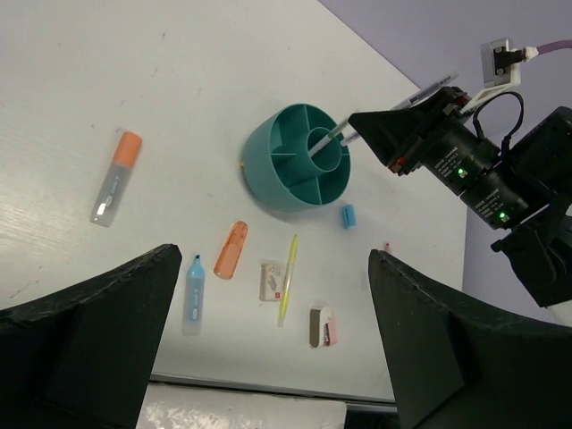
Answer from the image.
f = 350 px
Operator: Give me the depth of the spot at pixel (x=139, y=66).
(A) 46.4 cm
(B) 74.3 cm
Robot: (A) 46.4 cm
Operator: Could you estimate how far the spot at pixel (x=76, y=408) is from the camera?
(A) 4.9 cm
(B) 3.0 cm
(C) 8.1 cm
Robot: (C) 8.1 cm
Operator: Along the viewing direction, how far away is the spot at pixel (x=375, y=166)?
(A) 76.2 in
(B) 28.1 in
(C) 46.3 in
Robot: (B) 28.1 in
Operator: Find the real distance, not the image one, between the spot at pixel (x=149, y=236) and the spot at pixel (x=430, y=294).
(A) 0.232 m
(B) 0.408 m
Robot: (B) 0.408 m
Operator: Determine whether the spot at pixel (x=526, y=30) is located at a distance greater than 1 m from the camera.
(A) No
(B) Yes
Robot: (A) No
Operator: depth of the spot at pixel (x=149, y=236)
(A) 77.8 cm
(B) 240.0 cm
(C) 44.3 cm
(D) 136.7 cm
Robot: (C) 44.3 cm
